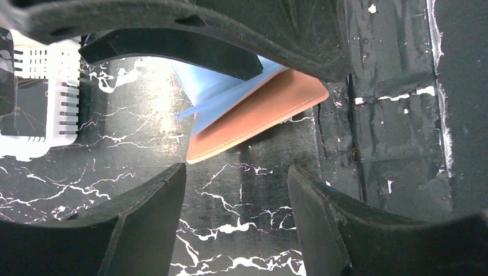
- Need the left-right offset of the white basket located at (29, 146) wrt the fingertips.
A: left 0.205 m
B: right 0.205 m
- A
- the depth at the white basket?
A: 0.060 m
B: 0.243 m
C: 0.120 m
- B
